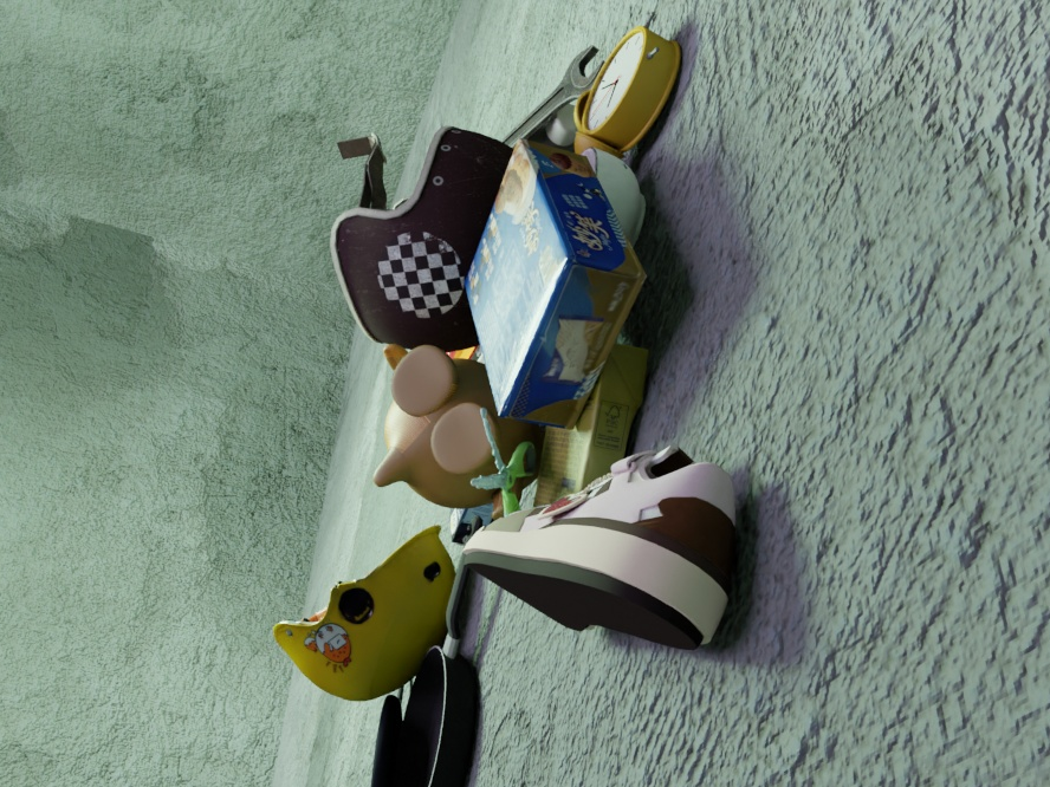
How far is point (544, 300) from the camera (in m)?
0.872
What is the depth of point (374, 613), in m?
1.236
